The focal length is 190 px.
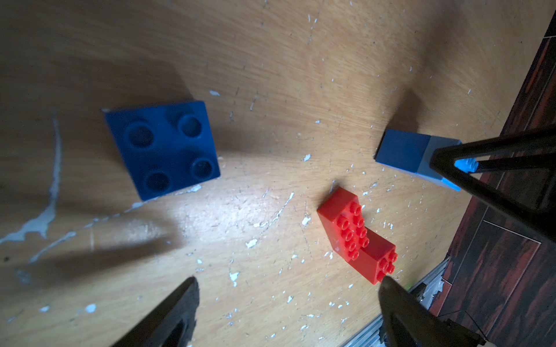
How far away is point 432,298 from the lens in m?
0.68

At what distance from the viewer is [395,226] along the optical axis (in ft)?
0.97

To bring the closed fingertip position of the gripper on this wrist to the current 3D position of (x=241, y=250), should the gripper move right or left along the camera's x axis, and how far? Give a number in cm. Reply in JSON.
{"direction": "left", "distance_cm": 3.1}

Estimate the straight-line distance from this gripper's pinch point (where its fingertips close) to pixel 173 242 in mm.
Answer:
66

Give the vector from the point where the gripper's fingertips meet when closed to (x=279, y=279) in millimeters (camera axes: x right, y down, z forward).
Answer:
(-4, 37, 80)

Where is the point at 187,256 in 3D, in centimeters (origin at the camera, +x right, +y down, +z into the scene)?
(-5.8, 4.5, 11.7)

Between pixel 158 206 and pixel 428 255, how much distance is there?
1.934ft

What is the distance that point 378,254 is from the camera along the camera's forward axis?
0.638 feet

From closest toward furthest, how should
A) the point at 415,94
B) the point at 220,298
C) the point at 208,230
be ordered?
the point at 208,230
the point at 220,298
the point at 415,94

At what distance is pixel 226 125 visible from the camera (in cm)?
10.6

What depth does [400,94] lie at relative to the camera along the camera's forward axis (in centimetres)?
19.1

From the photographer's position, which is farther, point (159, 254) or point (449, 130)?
point (449, 130)

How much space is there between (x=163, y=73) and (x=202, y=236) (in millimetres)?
83

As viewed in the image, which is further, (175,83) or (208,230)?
(208,230)

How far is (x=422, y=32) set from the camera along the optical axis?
179 mm

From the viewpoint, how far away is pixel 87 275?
0.297 ft

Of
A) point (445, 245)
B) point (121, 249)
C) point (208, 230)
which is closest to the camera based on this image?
point (121, 249)

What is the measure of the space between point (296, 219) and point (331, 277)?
0.362 ft

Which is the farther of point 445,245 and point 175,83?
point 445,245

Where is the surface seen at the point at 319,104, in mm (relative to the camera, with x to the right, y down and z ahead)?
(25, -47, 137)

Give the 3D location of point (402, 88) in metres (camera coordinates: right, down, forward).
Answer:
(0.114, -0.079, 0.189)

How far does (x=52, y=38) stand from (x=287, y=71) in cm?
9.5

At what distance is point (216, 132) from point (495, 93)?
1.751ft

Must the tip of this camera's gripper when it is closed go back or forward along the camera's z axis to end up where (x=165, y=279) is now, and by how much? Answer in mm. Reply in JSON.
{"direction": "forward", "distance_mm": 18}

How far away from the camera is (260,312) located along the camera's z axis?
17.3cm

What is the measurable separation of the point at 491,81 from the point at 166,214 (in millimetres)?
514

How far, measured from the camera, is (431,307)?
0.71 metres
